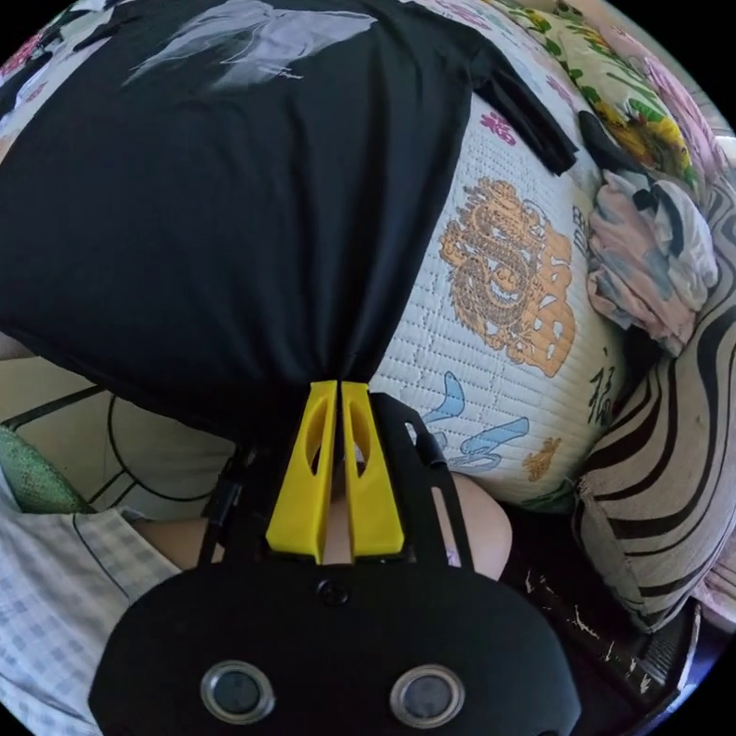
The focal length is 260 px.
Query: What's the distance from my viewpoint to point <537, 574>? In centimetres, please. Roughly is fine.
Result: 26
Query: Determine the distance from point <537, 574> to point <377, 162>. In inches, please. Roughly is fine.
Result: 20
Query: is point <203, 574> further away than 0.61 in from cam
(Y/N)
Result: Y
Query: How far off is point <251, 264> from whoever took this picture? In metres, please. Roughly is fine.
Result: 0.15
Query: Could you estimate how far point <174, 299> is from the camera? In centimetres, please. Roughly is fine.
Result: 14
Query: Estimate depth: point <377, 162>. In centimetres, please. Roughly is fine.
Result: 16
